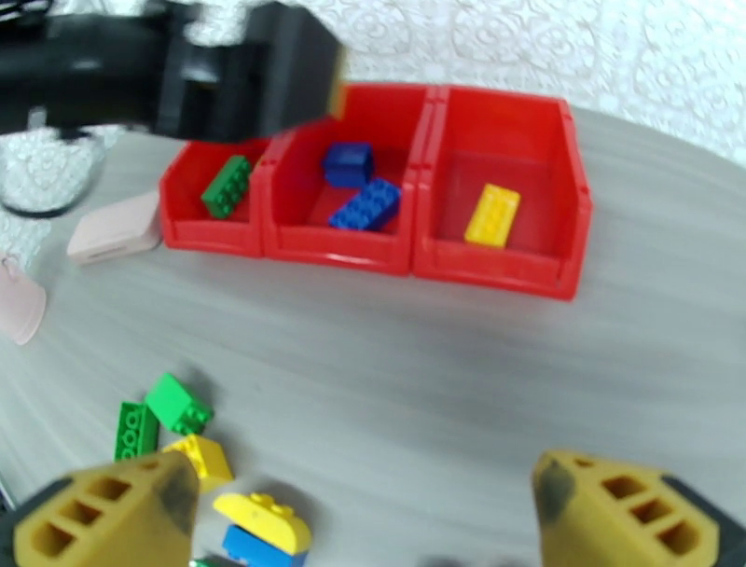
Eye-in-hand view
If the picture loses rows of pixels from its bottom, does the yellow lego at (x=255, y=512) outlast the blue lego at (x=348, y=162)?
no

Which side of the green lego at (x=228, y=187) is the inner side, facing the blue lego at (x=348, y=162), in the image, left or right?
right

Suppose scene points in front of the lens get negative z values. Which object's z is the minimum of the two, the green lego at (x=228, y=187) or the yellow lego at (x=255, y=512)?
the green lego

Suppose the gripper picks items starting from the bottom of the frame and working up. Which of the green lego at (x=228, y=187) or the yellow lego at (x=255, y=512) does it pick first?
the yellow lego

If a depth image from this camera shows near things brighter, would the yellow lego at (x=255, y=512) appear darker than the green lego at (x=228, y=187)?
no

Reading the image from left to right, which do you come to first, the green lego at (x=228, y=187) or the blue lego at (x=348, y=162)?
the green lego

